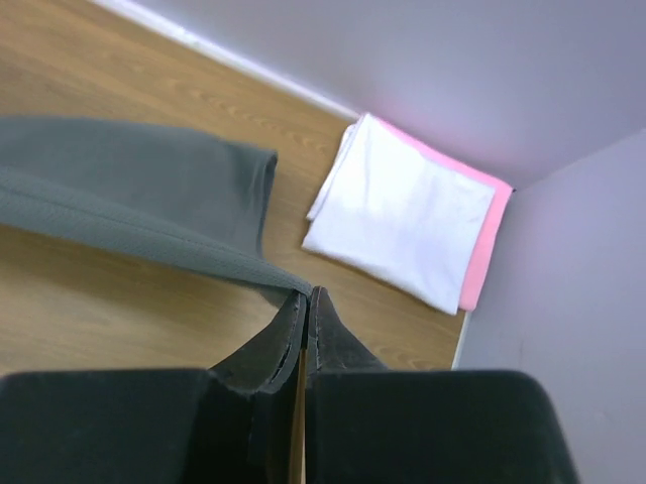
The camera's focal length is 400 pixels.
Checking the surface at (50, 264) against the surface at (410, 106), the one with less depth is the surface at (50, 264).
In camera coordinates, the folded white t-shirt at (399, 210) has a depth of 21.6 inches.
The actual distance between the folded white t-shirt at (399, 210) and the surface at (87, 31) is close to 18.7 inches.
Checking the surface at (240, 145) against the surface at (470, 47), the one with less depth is the surface at (470, 47).
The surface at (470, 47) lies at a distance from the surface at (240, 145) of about 11.4 inches.
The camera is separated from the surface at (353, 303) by 21.2 inches.
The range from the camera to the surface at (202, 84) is 21.5 inches.
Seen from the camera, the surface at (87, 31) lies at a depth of 20.4 inches.
